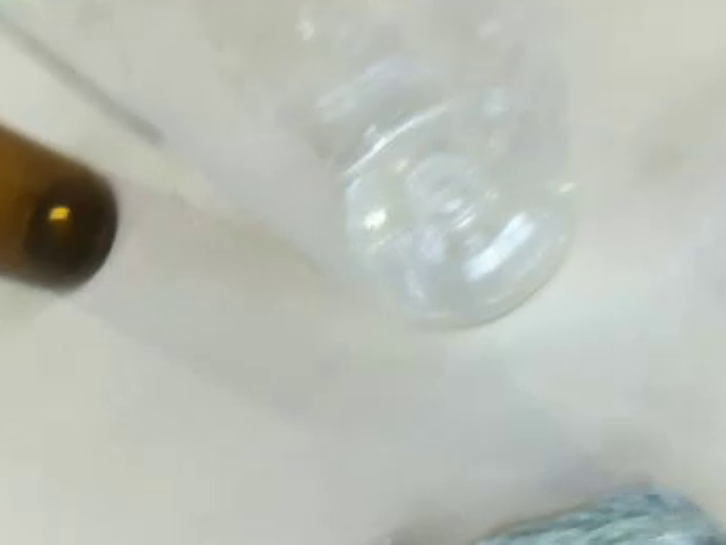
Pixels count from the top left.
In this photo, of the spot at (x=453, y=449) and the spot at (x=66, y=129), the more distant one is the spot at (x=66, y=129).
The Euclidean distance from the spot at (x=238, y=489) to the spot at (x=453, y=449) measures 8 cm.
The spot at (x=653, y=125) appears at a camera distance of 24 cm.
